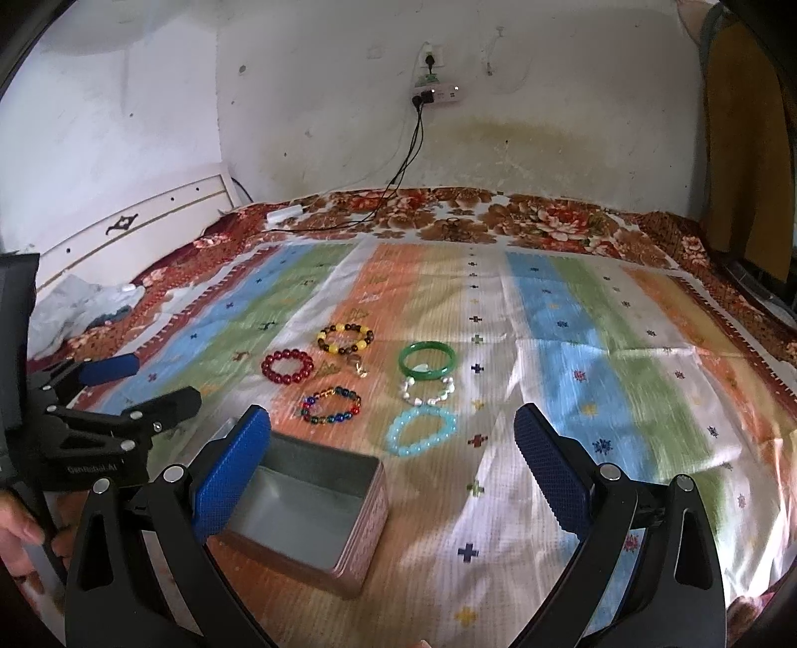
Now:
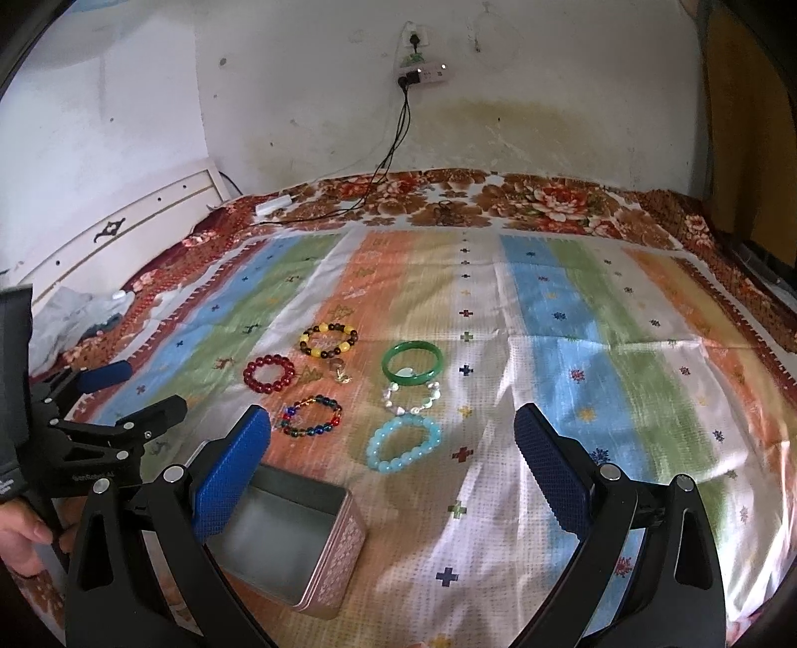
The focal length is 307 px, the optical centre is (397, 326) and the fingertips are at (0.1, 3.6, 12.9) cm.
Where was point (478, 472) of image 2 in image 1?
[493, 455]
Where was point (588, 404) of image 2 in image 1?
[590, 400]
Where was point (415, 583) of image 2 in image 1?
[438, 558]
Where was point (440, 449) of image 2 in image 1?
[456, 436]
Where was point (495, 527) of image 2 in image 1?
[511, 506]
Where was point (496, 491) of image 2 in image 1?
[510, 473]
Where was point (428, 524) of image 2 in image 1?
[448, 502]
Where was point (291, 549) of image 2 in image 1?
[314, 529]
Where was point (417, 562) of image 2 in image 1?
[439, 537]
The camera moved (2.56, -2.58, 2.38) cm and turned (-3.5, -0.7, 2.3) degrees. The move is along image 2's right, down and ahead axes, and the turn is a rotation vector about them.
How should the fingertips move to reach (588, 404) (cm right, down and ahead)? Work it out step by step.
Same point in image 1: (590, 400)
Lens distortion: significant, but it mostly cancels in the depth
With the camera's turn undone = (590, 400) rotated by (3.5, 0.7, -2.3) degrees = (595, 373)
Shift in y = 373 - 404 = -31 px
Pixels from centre = 373 - 326 = 47 px
Depth = (focal length * move down - pixels from centre * move ahead) / shift = (307 * (-2.58) - 47 * 2.38) / (-31) = (-792.06 - 111.86) / (-31) = -903.92 / (-31) = 29.2 cm
Right of the camera ~ 21.7 cm
Down from the camera ~ 8.8 cm
From the fingertips = (right, down, depth) - fingertips = (21.7, 8.8, 29.2) - (0.1, 3.6, 12.9) = (21.6, 5.2, 16.3) cm
Between the fingers? no
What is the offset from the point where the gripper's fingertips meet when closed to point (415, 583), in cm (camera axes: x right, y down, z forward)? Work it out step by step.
Same point in image 1: (438, 558)
Lens distortion: too large to triangulate
Depth by eye ~ 16.2 cm
Right of the camera ~ 1.3 cm
Down from the camera ~ 18.4 cm
From the fingertips = (right, down, depth) - fingertips = (1.3, 18.4, 16.2) - (0.1, 3.6, 12.9) = (1.2, 14.8, 3.3) cm
Between the fingers? no
